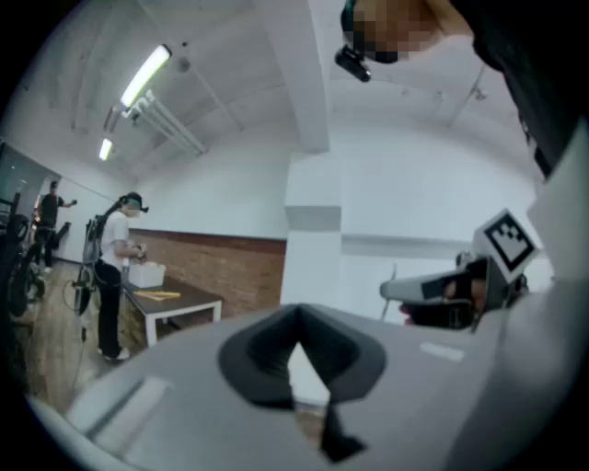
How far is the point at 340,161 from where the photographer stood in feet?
3.966

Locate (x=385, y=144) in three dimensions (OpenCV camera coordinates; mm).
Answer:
(940, -944, 1152)

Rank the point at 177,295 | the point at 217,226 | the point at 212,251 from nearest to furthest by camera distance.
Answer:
the point at 177,295, the point at 217,226, the point at 212,251

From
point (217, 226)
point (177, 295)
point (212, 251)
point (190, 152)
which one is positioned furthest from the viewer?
point (190, 152)

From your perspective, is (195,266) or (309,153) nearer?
(309,153)

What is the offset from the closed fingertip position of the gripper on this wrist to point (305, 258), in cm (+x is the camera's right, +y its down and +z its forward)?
(6.5, 12.2, 91.4)

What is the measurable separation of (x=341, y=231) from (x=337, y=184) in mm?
356

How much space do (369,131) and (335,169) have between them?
901mm

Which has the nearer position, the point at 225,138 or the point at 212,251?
the point at 212,251

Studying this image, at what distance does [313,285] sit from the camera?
0.960m

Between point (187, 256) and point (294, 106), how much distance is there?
202.3cm

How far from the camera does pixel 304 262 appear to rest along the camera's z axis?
3.335 feet

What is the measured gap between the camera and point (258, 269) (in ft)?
4.233

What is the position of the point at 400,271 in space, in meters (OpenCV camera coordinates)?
(0.889, 0.315, 0.985)

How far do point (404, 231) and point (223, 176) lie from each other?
6.554 feet

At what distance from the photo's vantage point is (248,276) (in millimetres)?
1293

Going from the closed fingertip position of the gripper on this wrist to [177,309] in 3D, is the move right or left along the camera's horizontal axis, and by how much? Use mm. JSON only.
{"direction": "left", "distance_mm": 887}

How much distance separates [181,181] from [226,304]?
2.032 metres

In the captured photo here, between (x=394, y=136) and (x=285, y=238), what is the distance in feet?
5.358

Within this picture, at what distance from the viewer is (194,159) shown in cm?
188.5

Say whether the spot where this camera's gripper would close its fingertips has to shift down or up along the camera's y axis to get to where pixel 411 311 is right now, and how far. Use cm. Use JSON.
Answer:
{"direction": "down", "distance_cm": 3.9}

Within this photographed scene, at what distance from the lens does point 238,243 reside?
1.414 m

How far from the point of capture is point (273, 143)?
149.2cm

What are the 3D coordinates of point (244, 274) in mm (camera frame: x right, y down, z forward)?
(-510, 401, 1310)

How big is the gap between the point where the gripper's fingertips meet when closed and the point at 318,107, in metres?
1.061

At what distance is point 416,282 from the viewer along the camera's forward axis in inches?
4.31

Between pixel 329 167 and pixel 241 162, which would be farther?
pixel 241 162
